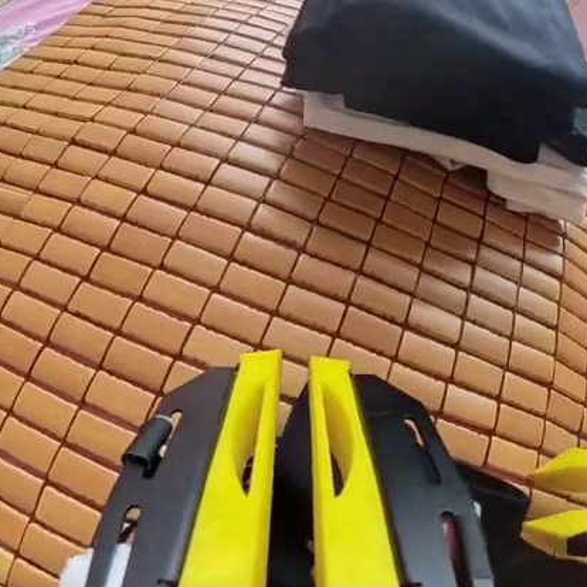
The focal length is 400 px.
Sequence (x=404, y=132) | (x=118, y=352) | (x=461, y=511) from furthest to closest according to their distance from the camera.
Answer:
(x=404, y=132) → (x=118, y=352) → (x=461, y=511)

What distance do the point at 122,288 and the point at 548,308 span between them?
299mm

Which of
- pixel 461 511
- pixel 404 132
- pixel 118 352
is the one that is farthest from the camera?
pixel 404 132

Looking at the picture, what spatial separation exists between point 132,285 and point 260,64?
23.8 cm

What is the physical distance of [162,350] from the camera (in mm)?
217

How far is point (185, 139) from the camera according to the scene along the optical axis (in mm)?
284

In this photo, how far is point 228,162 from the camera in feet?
0.916

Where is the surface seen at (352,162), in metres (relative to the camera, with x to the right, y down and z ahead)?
(0.044, -0.100, 0.294)

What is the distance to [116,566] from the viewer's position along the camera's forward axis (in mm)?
57

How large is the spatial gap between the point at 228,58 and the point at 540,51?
0.256 metres

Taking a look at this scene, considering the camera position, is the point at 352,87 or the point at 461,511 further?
the point at 352,87

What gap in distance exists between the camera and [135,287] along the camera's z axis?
23.1 centimetres

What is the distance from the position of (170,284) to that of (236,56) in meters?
0.240

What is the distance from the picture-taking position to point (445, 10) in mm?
201

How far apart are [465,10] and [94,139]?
272mm

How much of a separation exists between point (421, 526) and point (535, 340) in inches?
9.52

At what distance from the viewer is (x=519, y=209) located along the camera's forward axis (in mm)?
294

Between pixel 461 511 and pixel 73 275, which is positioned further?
pixel 73 275

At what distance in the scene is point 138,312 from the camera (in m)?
0.224

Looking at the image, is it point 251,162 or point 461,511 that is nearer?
point 461,511

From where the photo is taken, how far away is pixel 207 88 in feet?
1.030

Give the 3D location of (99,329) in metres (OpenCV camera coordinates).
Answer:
(-0.113, 0.018, 0.217)

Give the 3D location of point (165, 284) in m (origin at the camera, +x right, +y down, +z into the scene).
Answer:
(-0.077, -0.007, 0.234)
